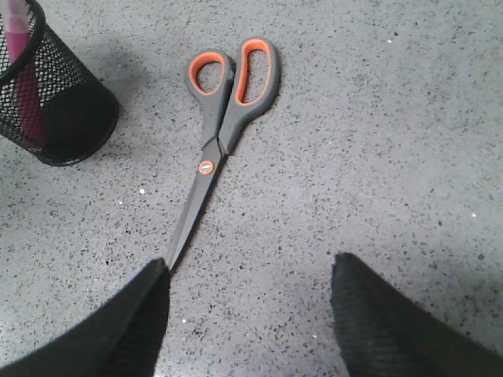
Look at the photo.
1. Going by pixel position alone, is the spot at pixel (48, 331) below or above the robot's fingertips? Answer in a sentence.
The spot at pixel (48, 331) appears below the robot's fingertips in the image.
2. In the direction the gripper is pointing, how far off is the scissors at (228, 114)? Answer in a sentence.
The forward offset of the scissors at (228, 114) from the gripper's fingertips along the gripper's pointing direction is 0.187 metres.
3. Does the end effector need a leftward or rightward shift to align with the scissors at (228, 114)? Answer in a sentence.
In this image, the scissors at (228, 114) sits on the gripper's left.
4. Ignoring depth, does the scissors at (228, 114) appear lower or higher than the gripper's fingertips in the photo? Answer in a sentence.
In the photo, the scissors at (228, 114) appears higher than the gripper's fingertips.
